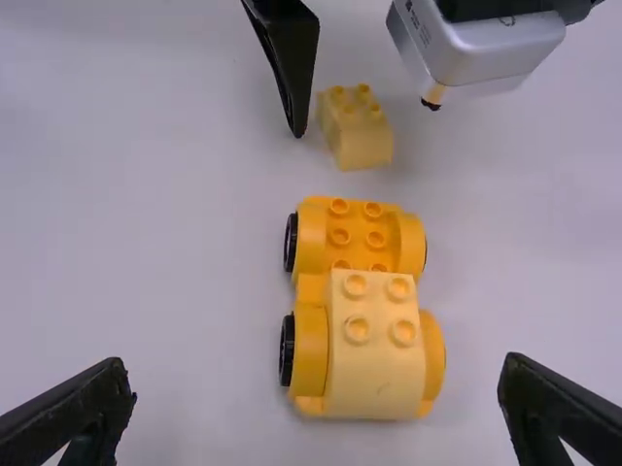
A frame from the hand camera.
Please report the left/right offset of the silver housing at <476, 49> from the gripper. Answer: right 4.8 centimeters
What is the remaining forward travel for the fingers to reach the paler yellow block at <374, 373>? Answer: 2.4 centimeters
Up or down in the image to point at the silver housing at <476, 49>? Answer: up
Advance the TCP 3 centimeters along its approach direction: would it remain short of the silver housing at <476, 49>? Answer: yes
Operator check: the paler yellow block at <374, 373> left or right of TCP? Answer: right
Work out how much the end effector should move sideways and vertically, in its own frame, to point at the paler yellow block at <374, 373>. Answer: right 2.0 centimeters, down 2.3 centimeters
